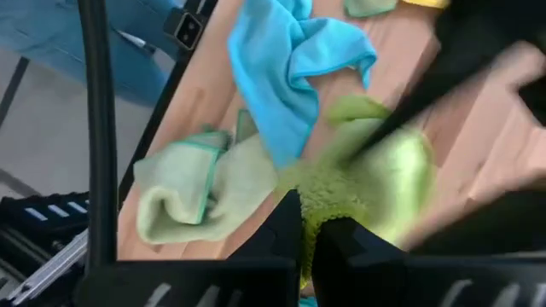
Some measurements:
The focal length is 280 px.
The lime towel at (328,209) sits 8 cm from the camera.
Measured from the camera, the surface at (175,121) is 45 cm away.
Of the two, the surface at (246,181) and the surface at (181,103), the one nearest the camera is the surface at (246,181).
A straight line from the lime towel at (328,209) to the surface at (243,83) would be 33 cm long.
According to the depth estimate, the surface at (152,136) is 45 cm from the camera.
